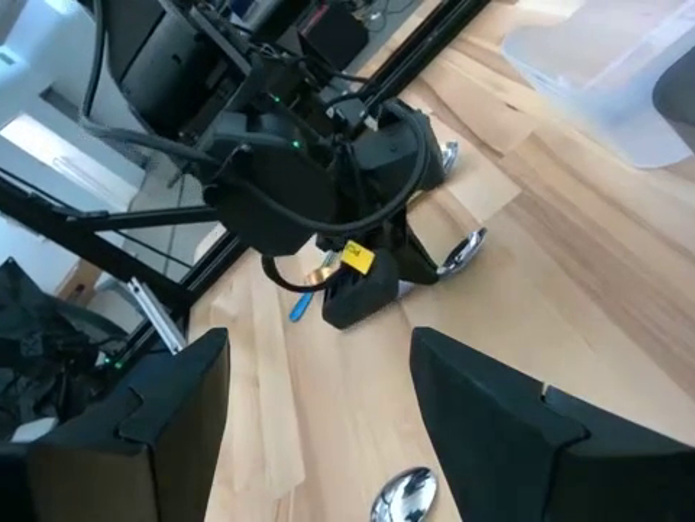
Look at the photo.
Sideways and up-down adjustment to point the claw at the shiny silver spoon @ x=404, y=500 (cm)? Roughly is fine. Reply in plain English. Pointing the fingers straight at the shiny silver spoon @ x=404, y=500 calls for a shift of 7 centimetres right and 20 centimetres down.
From the tips of the fingers, how far forward along the approach axis is the shiny silver spoon @ x=404, y=500 (cm)? Roughly is fine. Reply in plain English. Along where the gripper points, the separation between its tips and the shiny silver spoon @ x=404, y=500 is 14 centimetres.
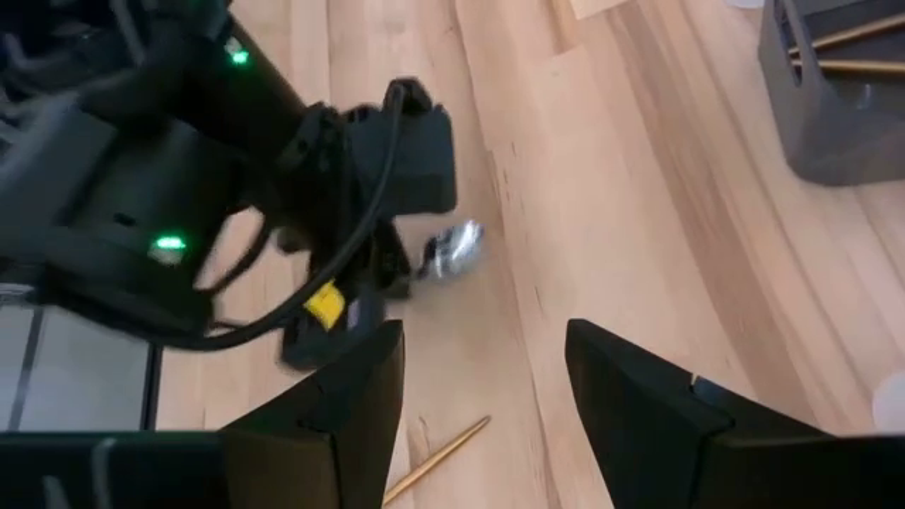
Sideways and up-down adjustment to point the claw at the dark bin @ x=837, y=110 (cm)? Roughly is fine. Reply in plain English. Pointing the fingers straight at the dark bin @ x=837, y=110 calls for a shift of 18 centimetres right and 5 centimetres up.
From the tips of the fingers, how far forward along the approach axis is the dark bin @ x=837, y=110 (cm)? Roughly is fine. Reply in plain English. Along where the gripper points, the separation between its tips and the dark bin @ x=837, y=110 is 13 centimetres.
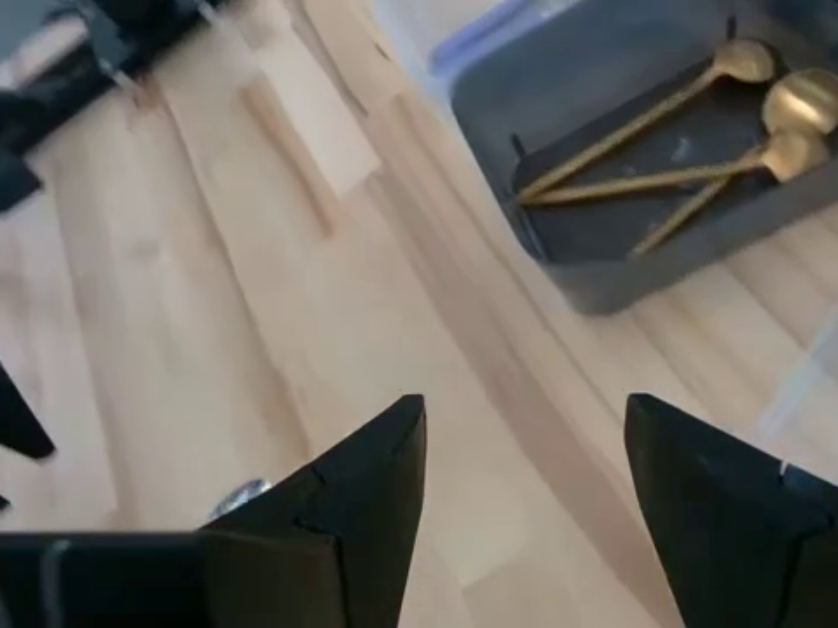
Sideways and up-down adjustment to point the claw at the gold spoon @ x=742, y=58 (cm)? Roughly is fine. Reply in plain English. Pointing the fingers straight at the gold spoon @ x=742, y=58 calls for a shift of 15 centimetres right and 8 centimetres up.
From the tips of the fingers, how far forward along the approach axis is the gold spoon @ x=742, y=58 (cm)? Roughly is fine. Reply in plain English. Along where the gripper points, the separation between its tips and the gold spoon @ x=742, y=58 is 27 centimetres.
